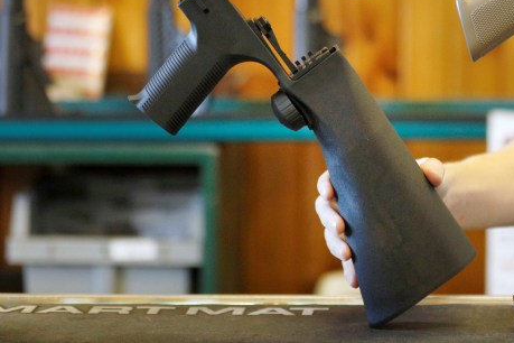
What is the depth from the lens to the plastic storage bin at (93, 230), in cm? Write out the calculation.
Edges: (9, 228), (204, 231)
Actual size across the view ~ 36.1 cm
Size in pixels = sqrt((204 - 9)**2 + (231 - 228)**2) = 195 px
Focal length ~ 2110 px
Depth = focal length * actual size / size in pixels = 2110 * 36.1 / 195 = 390.6 cm
